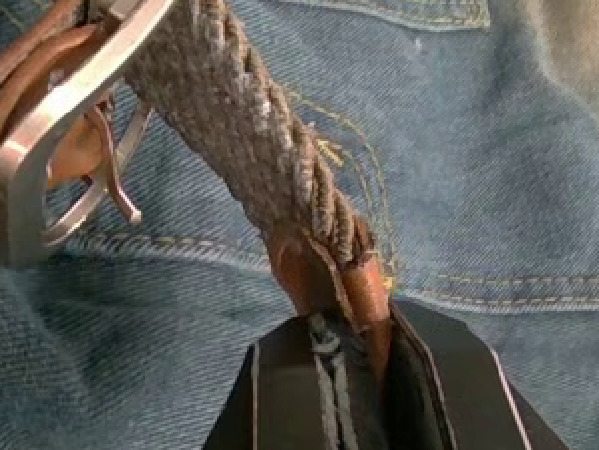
How far is the buckle at [74, 112] from me, looking through this camera? Use centimetres. Leave out the unit.
8.2
Which one is more distant from the lens: the point at [325, 190] or the point at [357, 16]?
point at [357, 16]
The belt at [194, 60] — depth? Use centimetres. Leave out the unit.
9.2
Distance of the belt at [194, 60] relative to the buckle at [74, 112]? Use centimetres. Leave out the unit.
1.7
